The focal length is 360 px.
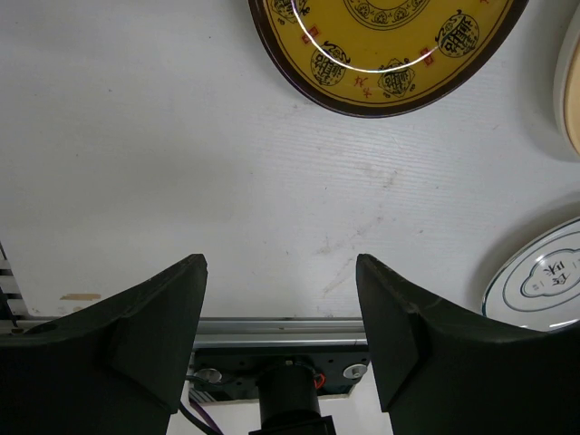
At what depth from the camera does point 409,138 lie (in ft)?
0.821

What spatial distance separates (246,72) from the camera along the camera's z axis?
0.209 m

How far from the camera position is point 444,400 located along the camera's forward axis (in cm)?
6.4

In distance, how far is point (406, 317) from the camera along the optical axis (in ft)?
0.263

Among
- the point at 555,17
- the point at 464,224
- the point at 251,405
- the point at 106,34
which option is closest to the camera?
the point at 106,34

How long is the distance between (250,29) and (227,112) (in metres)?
0.050

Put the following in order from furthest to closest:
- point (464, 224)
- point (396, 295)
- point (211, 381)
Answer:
point (211, 381)
point (464, 224)
point (396, 295)

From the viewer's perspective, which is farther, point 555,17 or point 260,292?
point 260,292

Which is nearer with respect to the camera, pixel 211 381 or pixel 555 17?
pixel 555 17

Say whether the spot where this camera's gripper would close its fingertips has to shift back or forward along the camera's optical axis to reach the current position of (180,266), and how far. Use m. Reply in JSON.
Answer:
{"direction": "back", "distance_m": 0.026}

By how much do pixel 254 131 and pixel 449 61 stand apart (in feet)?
0.410

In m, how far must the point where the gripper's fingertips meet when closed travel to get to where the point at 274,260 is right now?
0.155

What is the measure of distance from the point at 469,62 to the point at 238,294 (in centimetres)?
24.9

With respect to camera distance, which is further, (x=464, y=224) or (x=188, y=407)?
(x=188, y=407)

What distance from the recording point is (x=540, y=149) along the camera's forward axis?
27.3 centimetres

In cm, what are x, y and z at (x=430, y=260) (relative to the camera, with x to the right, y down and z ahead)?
(13.0, 3.6, 33.2)

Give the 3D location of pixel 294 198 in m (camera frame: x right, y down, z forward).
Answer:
(0.002, -0.018, 0.268)

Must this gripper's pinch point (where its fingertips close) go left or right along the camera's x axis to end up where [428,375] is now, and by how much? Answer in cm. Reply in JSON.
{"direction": "right", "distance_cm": 3.2}

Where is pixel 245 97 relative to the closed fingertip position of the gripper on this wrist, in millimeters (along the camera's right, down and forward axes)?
(-23, -93, 68)

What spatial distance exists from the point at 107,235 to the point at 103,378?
0.722 ft

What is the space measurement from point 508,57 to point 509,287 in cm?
25.0

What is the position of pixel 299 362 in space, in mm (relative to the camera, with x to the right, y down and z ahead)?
(7, 152, 384)

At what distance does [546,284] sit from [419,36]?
1.054 feet

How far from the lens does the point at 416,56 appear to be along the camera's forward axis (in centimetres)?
20.7

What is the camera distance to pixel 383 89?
0.212 meters

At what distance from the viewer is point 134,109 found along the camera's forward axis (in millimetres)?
213

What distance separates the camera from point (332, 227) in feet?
0.953
